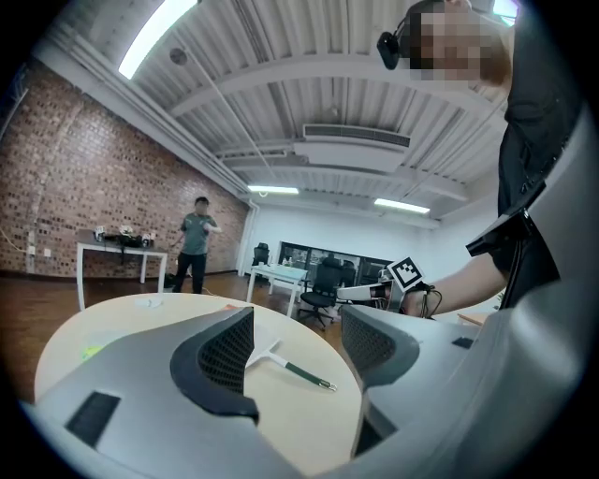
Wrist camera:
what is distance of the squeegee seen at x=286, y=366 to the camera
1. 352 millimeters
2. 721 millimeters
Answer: 1. 352 millimeters
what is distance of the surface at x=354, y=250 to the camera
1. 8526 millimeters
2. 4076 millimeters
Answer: 2. 4076 millimeters
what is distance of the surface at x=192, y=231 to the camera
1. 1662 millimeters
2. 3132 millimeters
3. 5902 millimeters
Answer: 1. 1662 millimeters
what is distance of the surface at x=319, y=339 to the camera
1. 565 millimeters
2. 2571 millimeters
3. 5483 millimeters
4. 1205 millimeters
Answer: 1. 565 millimeters
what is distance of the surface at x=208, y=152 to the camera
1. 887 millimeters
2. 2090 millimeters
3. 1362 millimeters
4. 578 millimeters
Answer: 2. 2090 millimeters
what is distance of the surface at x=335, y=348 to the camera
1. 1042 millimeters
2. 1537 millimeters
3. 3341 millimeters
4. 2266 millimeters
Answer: 2. 1537 millimeters
